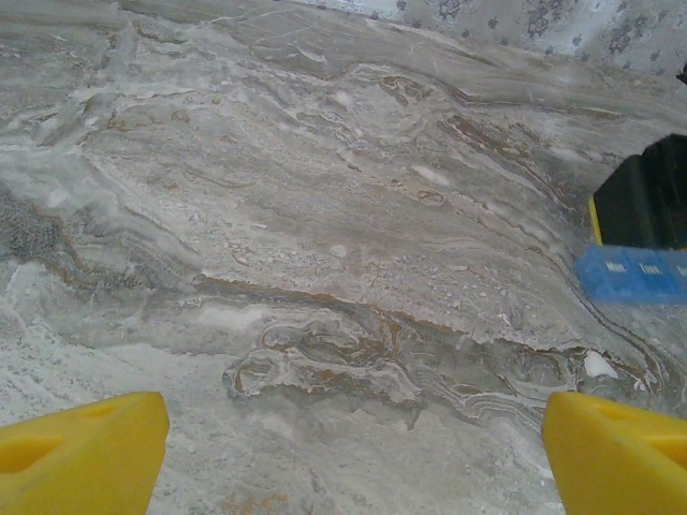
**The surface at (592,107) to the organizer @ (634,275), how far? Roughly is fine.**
Close to 26 cm.

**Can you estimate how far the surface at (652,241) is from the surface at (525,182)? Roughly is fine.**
Straight line: 13 cm.

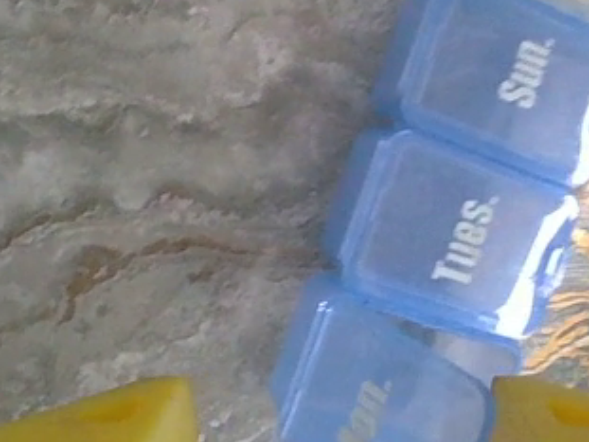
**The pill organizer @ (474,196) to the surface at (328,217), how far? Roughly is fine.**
Close to 3 cm.

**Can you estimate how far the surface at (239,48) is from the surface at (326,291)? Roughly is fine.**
Straight line: 5 cm.

